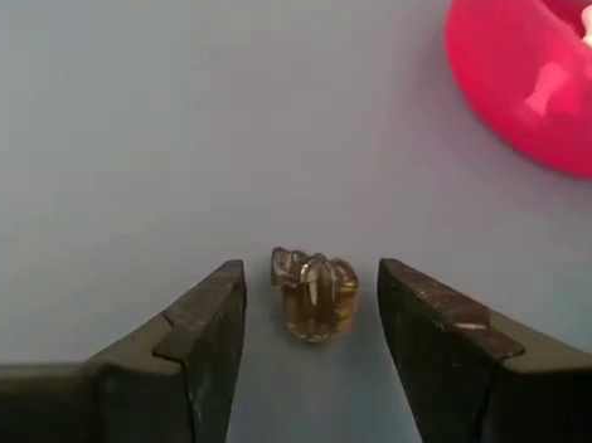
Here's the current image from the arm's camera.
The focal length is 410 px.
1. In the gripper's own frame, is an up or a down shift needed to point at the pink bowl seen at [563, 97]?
Up
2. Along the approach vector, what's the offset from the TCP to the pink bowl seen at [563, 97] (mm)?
Roughly 18 mm
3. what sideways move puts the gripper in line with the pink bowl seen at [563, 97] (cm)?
6.9 cm right
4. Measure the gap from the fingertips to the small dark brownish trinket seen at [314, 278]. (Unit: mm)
Roughly 12 mm
